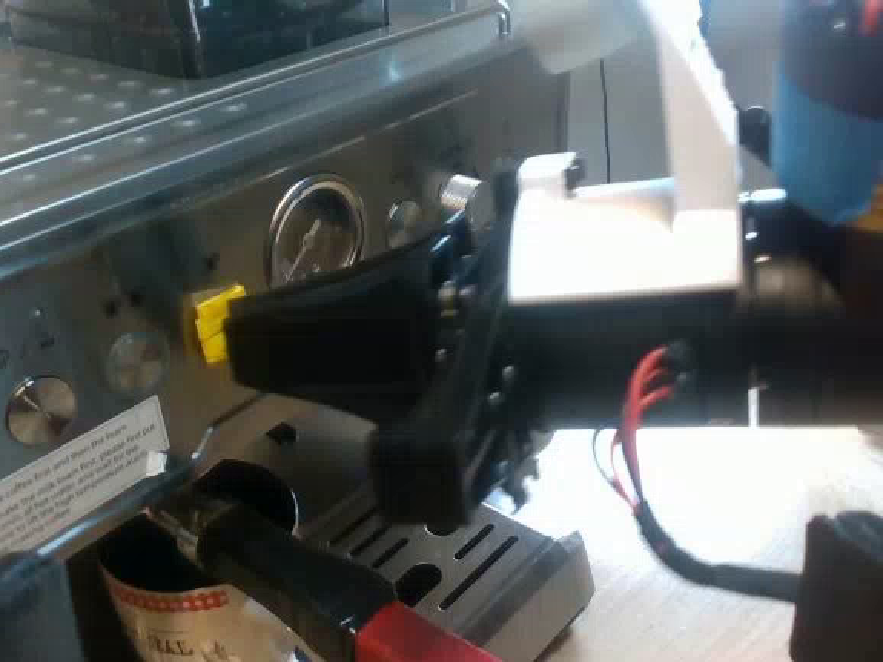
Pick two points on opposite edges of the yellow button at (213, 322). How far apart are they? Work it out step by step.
Actual size ≈ 2.0 cm
Edges: (204, 355), (223, 289)
Size in pixels = √((223 - 204)² + (355 - 289)²) = 69 px
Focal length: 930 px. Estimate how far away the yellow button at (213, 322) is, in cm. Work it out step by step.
Depth = focal length × actual size / size in pixels = 930 × 2.0 / 69 = 27.0 cm
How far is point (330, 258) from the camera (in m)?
0.303
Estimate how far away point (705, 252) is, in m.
0.213
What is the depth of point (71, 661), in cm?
11.9
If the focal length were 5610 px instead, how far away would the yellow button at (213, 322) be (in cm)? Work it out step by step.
Depth = focal length × actual size / size in pixels = 5610 × 2.0 / 69 = 162.6 cm
